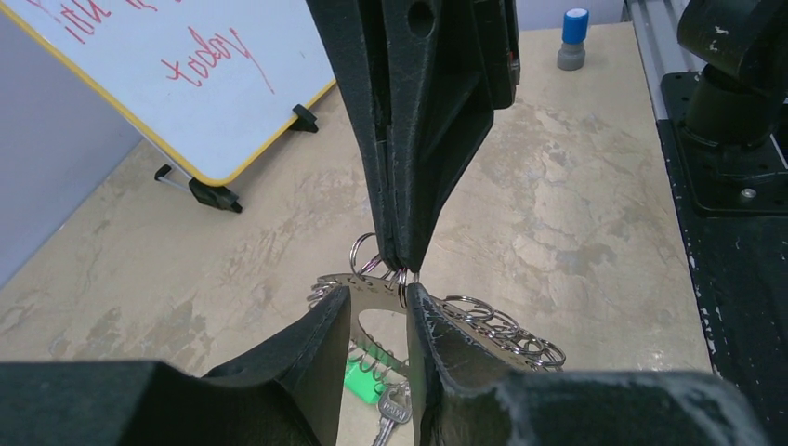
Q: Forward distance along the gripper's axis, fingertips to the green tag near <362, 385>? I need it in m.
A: 0.030
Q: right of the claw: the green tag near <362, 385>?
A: no
